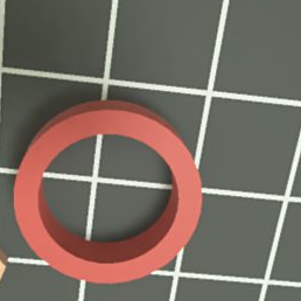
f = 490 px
> What's the range from the camera to pixel (37, 71), in millimetres? A rough figure will do. Reply in plain English.
260 mm or so.
> What's the depth to pixel (54, 189), in millimetres? A rough figure will do. Reply in plain English.
It's 282 mm away.
> what is distance between pixel (284, 125) and pixel (135, 259)
Answer in millimetres. A rough figure will do. Reply in plain English.
About 113 mm.
> distance from camera to pixel (222, 278), in millimetres? A rough figure will do. Reply in plain English.
Roughly 312 mm from the viewpoint.
> Let me know the depth of pixel (152, 27). Answer in millimetres. A rough figure will do. Reply in plain English.
259 mm.
> What is the distance between the camera and pixel (184, 203), in millimetres? A rough figure will do. Reply in plain English.
Approximately 267 mm.
